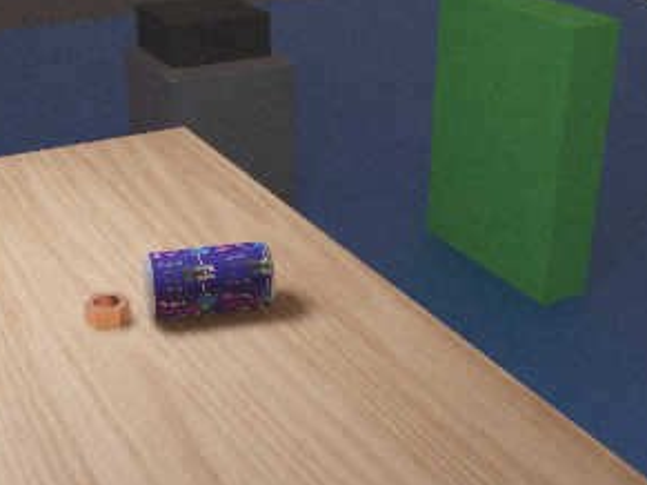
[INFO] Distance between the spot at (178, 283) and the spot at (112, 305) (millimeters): 85
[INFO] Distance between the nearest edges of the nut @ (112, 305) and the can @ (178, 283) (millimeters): 16
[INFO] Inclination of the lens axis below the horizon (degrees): 26
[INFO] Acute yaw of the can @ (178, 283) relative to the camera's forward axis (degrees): 74
